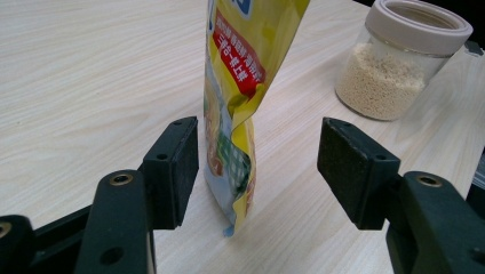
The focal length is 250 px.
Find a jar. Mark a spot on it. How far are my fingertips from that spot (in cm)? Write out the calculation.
Where the fingertips would meet: pixel (264, 141), depth ≈ 11.2 cm
Jar: pixel (414, 33), depth ≈ 19.3 cm
Ahead = object depth − fingertip depth = 19.3 − 11.2 = 8.1 cm
Right of the fingertips ≈ 12.5 cm
Down from the fingertips ≈ -8.3 cm
Distance = √(ahead² + right² + down²) = √(8.1² + 12.5² + (-8.3)²) = 17.1 cm
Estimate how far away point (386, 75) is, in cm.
22.4
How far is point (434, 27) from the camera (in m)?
0.189
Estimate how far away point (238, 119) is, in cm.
7.4
